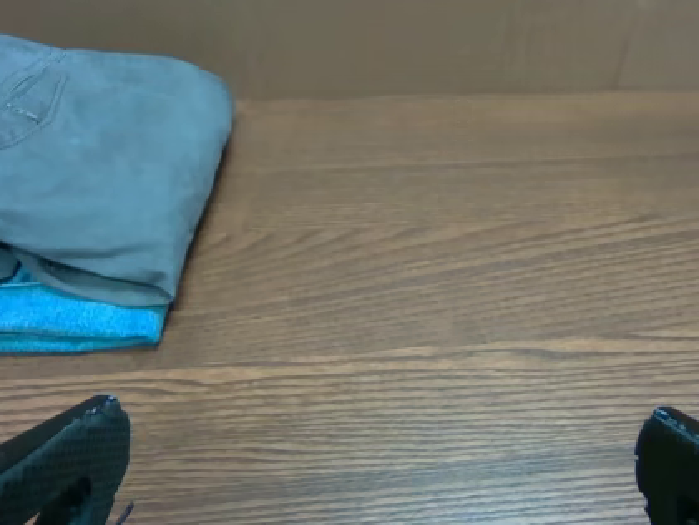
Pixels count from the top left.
How much distance separates the camera from the pocket located at (10, 122) (millimetres)?
341
Project the fingertip-to-light-blue cloth located at (14, 318) vector onto the approach axis: how long is it (millimetres)?
169
Should the jaws be shifted right to match up with the pocket located at (10, 122)? Yes or no?
no
